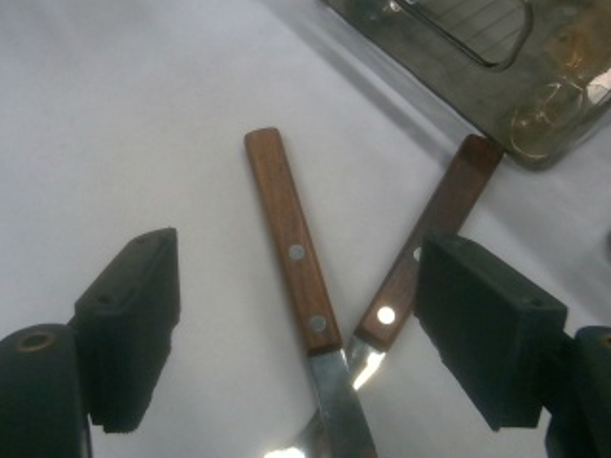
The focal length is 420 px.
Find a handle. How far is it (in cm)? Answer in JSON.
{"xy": [261, 140], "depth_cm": 17.7}
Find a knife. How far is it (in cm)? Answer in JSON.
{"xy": [339, 414], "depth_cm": 13.6}
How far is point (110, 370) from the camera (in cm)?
6.8
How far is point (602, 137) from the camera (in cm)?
17.6
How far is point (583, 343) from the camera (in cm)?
6.3
